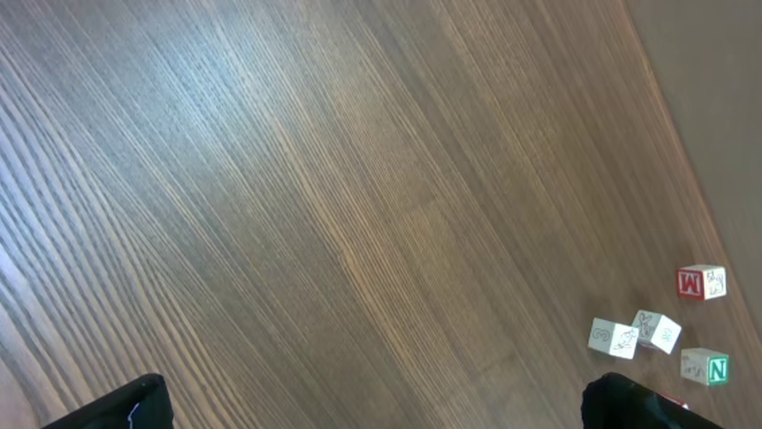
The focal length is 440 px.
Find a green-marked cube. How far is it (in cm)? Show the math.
Pixel: (704, 363)
Endpoints: (705, 348), (705, 383)
Apparent size = 383 - 348 = 35 px
Physical size: about 3.6 cm
Depth = focal length * physical size / apparent size = 440 * 3.6 / 35 = 45.3 cm
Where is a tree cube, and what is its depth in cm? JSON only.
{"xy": [613, 340], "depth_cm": 40.9}
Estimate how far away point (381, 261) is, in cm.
37.0
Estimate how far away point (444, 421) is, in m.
0.390
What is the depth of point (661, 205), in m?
0.462
